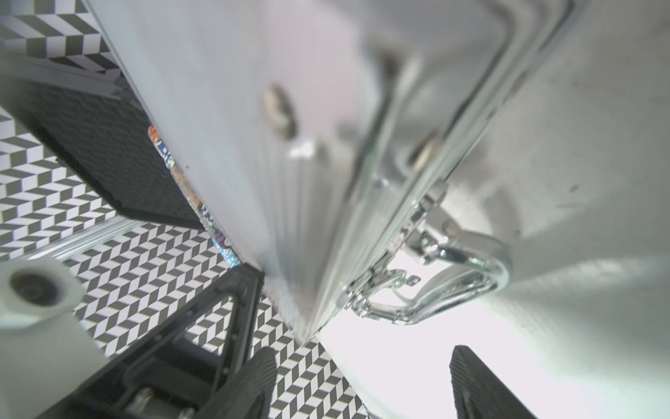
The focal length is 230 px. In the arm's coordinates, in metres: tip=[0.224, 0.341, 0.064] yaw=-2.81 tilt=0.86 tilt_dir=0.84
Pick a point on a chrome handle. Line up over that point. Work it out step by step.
Chrome handle: at (453, 290)
Going straight down, the gripper lands at: (432, 258)
Gap right in the picture: about 0.016 m
Gap up in the picture: about -0.006 m
Picture right, in the arm's axes = (cos(yaw), sin(yaw)) = (cos(-2.81), sin(-2.81)) = (-0.946, -0.326)
Picture up, in the arm's axes = (-sin(yaw), cos(yaw)) = (0.326, -0.946)
Move = gap right * picture right + gap up * picture up = 0.016 * (-0.946, -0.326) + (-0.006) * (0.326, -0.946) = (-0.017, 0.000) m
New position = tip + move = (0.224, 0.341) + (-0.017, 0.000) = (0.207, 0.341) m
Length of the move = sqrt((-0.017)^2 + 0.000^2) = 0.017 m
Lined up before the move (within 0.02 m)? 0.017 < 0.02, so yes
